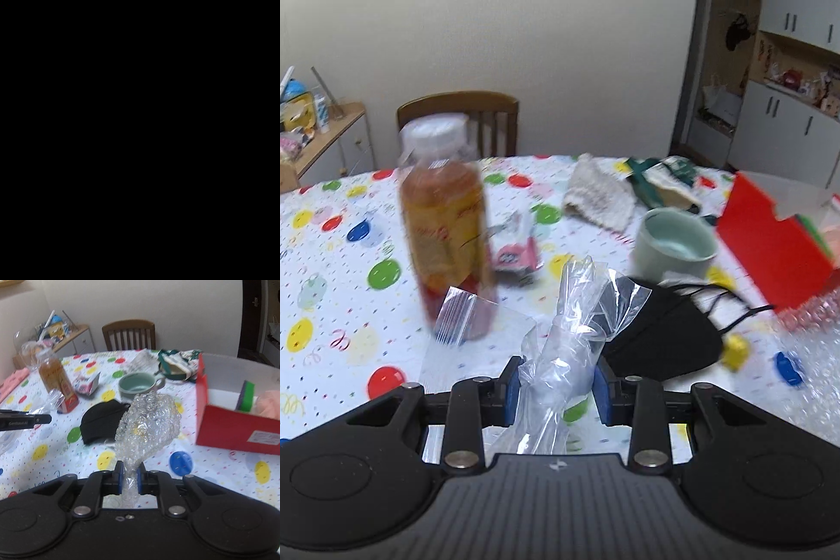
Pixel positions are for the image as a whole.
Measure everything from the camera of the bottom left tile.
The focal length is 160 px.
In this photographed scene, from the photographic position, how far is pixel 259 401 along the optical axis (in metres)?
0.294

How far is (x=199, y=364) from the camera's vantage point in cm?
35.4

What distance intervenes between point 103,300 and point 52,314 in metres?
0.443

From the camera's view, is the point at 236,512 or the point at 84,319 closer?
the point at 236,512

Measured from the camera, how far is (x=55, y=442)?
1.143 feet

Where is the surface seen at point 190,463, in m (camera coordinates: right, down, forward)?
(0.094, 0.080, 0.280)

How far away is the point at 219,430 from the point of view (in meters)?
0.256

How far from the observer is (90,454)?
315 mm

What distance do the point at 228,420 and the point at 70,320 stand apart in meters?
1.410

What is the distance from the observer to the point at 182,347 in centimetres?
122.1

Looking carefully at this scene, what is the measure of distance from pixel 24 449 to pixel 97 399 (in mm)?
251

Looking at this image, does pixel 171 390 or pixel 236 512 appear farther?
pixel 171 390

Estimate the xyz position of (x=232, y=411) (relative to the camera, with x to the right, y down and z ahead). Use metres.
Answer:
(0.142, -0.014, 0.215)

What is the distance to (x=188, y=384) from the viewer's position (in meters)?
0.451

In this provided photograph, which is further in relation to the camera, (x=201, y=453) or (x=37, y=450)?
(x=37, y=450)

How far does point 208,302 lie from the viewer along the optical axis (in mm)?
886

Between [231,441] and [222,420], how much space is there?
63mm

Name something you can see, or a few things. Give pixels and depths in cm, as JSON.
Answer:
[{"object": "green sponge", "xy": [246, 396], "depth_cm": 29.0}, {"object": "black face mask", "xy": [101, 422], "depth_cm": 33.2}, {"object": "open red box", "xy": [248, 426], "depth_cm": 22.4}]
